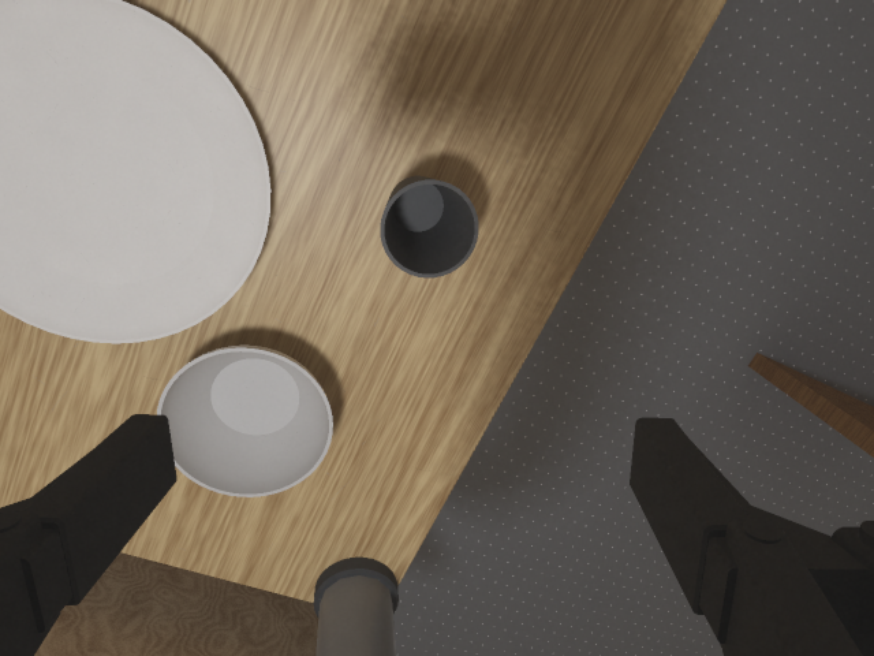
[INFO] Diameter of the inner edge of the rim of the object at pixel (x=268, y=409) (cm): 13.9
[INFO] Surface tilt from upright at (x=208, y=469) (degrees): 23
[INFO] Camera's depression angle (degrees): 67
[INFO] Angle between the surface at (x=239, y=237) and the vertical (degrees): 70
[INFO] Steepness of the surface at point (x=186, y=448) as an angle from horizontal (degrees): 66
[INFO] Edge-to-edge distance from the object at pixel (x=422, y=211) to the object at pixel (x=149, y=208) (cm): 9.2
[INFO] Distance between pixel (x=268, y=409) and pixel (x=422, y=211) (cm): 23.4
